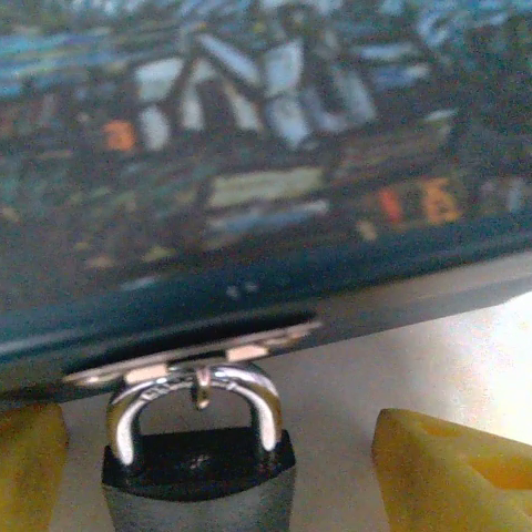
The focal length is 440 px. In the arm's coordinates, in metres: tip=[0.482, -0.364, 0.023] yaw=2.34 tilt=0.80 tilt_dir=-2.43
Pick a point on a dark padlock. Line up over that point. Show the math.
Dark padlock: pixel (198, 464)
Spot straight below the gripper: (220, 428)
Error right in the picture: about -0.005 m
Error up in the picture: about -0.006 m
Picture right, in the arm's axes = (cos(yaw), sin(yaw)) = (cos(2.34), sin(2.34)) = (-0.696, 0.718)
Picture up, in the arm's axes = (-sin(yaw), cos(yaw)) = (-0.718, -0.696)
Move = error right * picture right + error up * picture up = -0.005 * (-0.696, 0.718) + (-0.006) * (-0.718, -0.696) = (0.008, 0.001) m
Goal = tip + move = (0.482, -0.364) + (0.008, 0.001) = (0.490, -0.363) m
Distance to move = sqrt(0.008^2 + 0.001^2) = 0.008 m
Lined up already (within 0.02 m)? 0.008 < 0.02, so yes
